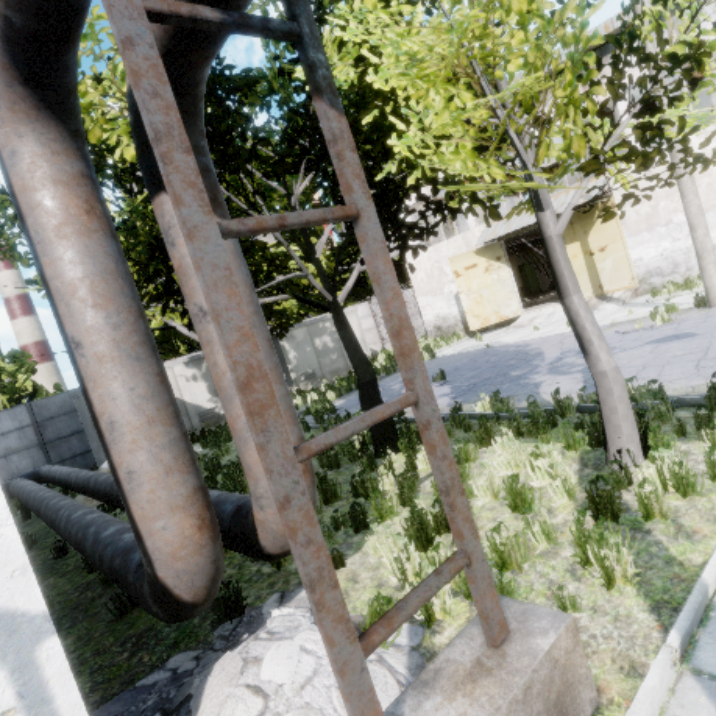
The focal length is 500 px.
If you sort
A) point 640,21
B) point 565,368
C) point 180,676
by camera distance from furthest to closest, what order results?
point 565,368
point 640,21
point 180,676

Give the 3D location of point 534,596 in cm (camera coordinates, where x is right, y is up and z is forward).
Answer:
(150, -204, 427)

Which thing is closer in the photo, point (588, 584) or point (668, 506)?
point (588, 584)

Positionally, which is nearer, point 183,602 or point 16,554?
point 16,554

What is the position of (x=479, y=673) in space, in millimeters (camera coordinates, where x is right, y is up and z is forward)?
(685, -1780, 2828)

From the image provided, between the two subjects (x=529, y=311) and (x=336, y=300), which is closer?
(x=336, y=300)

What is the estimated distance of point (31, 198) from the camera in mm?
3350

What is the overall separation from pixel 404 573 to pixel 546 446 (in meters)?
2.49

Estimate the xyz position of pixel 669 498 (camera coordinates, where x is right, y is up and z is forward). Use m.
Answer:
(3.17, -1.43, 5.10)

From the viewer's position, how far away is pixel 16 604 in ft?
8.48

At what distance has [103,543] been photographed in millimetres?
5526

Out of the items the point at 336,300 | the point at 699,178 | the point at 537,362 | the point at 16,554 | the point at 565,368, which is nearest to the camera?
the point at 16,554

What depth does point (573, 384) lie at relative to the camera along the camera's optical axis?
34.8 ft

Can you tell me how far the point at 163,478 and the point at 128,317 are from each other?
1.16 meters

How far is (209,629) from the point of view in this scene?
547 cm

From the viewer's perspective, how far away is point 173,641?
17.9ft

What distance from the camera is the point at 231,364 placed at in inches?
87.1

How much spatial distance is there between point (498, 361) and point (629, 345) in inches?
178

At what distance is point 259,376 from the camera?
2.26m

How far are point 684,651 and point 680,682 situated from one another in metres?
0.27

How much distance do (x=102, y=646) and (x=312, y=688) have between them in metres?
3.72

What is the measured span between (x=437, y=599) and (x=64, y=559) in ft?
28.9

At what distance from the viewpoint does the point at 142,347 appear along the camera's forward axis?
141 inches
